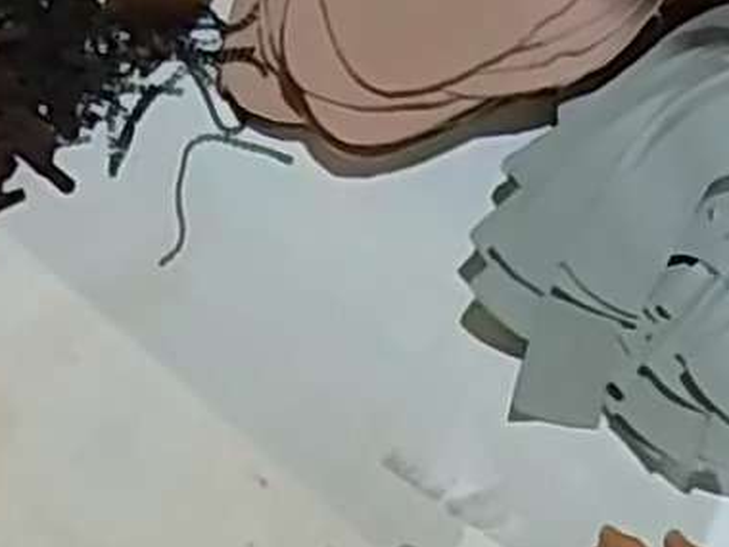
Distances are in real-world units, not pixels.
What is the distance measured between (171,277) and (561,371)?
22.6cm

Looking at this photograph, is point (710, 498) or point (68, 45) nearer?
point (710, 498)

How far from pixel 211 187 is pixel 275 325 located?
9.6cm

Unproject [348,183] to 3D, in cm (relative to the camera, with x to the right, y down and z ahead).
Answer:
(-0.9, -5.3, 69.1)

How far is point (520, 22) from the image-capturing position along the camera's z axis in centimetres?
67.4

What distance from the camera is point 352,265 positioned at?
0.673 meters

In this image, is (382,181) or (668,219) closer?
(668,219)

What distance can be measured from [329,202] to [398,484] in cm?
16.7

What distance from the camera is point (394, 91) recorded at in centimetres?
67.5

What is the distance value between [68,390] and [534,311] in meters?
0.260

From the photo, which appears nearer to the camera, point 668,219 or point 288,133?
point 668,219

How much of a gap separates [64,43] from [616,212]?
1.120ft

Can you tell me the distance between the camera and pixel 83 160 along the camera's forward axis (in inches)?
27.78

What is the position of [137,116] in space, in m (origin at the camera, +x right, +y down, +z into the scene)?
(-0.137, -0.095, 0.714)

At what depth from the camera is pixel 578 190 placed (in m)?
0.636

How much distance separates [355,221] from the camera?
683mm

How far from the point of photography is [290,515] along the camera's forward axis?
632 millimetres

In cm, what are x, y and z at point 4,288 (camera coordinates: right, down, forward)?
(-20.5, 0.8, 68.3)

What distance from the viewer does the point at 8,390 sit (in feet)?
2.169

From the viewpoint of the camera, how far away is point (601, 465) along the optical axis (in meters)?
0.635

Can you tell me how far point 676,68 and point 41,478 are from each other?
0.411 m
